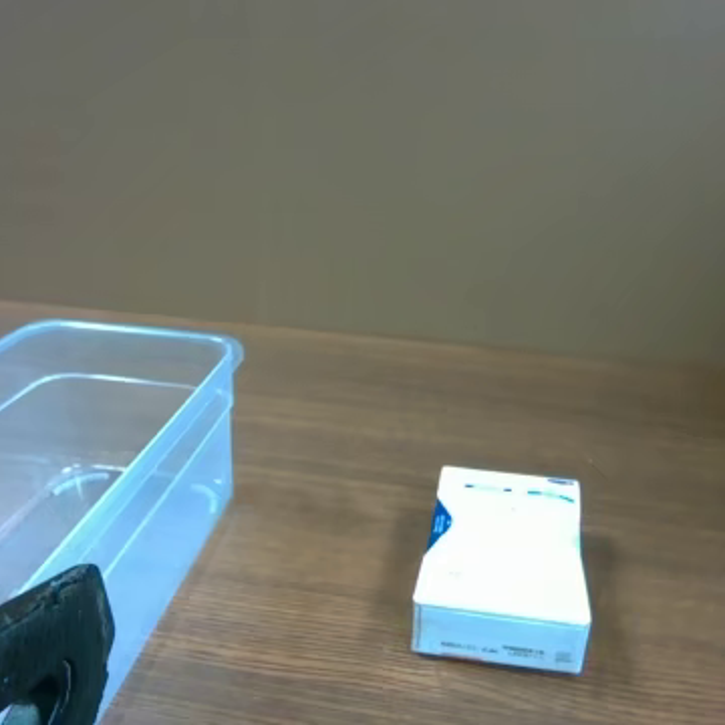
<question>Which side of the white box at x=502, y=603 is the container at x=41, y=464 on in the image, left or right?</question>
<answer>Left</answer>
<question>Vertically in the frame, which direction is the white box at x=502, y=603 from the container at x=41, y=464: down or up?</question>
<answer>Down</answer>
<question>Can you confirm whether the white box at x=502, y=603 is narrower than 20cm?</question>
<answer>Yes</answer>
